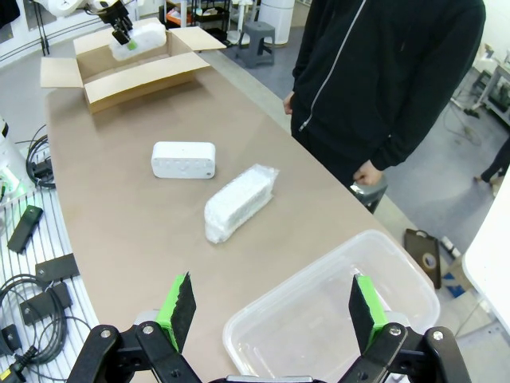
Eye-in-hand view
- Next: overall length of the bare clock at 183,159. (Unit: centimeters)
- around 13.2 cm
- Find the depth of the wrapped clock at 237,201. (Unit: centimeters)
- Its depth is about 51.4 cm.
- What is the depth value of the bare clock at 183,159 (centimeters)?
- It's 57.9 cm away.
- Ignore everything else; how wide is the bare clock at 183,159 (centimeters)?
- Close to 7.9 cm.
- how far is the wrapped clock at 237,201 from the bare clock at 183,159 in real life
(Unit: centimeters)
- They're about 15.8 cm apart.
